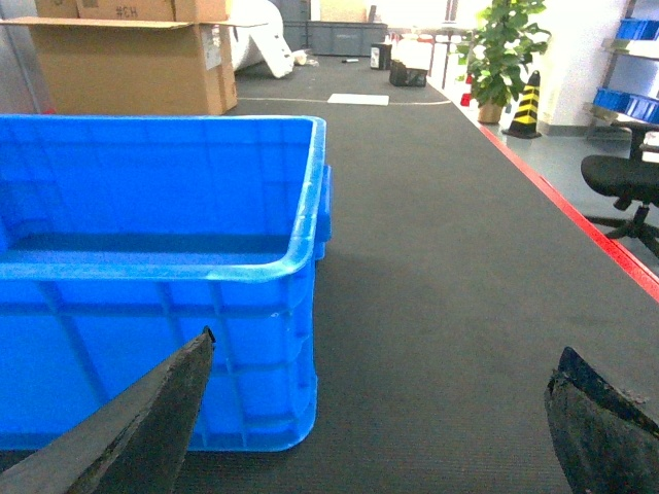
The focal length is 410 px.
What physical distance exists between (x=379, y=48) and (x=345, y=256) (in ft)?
6.06

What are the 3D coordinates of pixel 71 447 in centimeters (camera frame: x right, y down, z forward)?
(-4.2, 3.1, 6.5)

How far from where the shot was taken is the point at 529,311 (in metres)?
0.45

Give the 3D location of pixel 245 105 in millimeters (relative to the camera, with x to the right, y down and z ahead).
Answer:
(-287, -471, 1284)

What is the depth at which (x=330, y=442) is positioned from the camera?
1.034ft

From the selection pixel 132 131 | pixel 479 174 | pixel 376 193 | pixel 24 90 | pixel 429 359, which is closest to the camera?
pixel 429 359

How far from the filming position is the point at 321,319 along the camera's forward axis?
43.5cm

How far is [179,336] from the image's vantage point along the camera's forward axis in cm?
24.0

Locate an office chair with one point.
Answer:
(623, 180)

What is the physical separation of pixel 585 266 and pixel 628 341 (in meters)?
0.15

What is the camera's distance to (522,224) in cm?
64.1

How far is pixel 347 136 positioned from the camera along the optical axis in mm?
1029

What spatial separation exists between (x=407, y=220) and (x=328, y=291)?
226mm

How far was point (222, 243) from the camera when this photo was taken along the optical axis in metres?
0.54

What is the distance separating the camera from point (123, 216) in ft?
1.78

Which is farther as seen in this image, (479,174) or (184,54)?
(184,54)

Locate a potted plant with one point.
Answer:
(499, 53)

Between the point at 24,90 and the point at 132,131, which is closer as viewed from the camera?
the point at 132,131

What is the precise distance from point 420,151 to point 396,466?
77.2cm

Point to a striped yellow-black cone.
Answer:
(526, 104)
